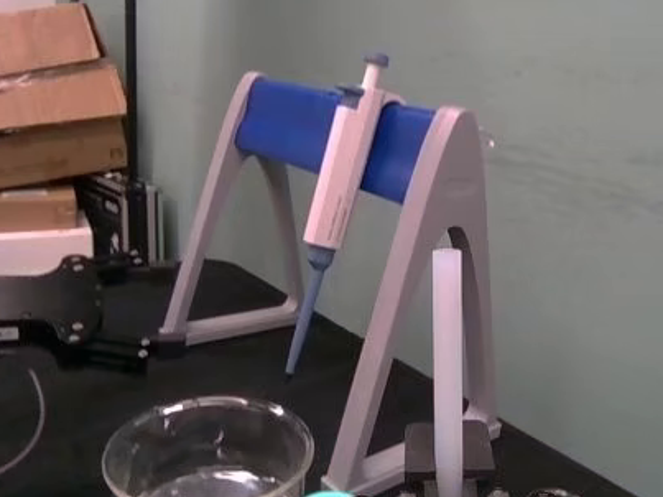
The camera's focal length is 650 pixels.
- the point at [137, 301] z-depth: 77.9cm
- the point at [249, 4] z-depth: 131.3cm
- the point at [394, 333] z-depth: 44.0cm
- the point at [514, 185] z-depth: 83.6cm
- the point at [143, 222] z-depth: 175.3cm
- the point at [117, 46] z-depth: 194.5cm
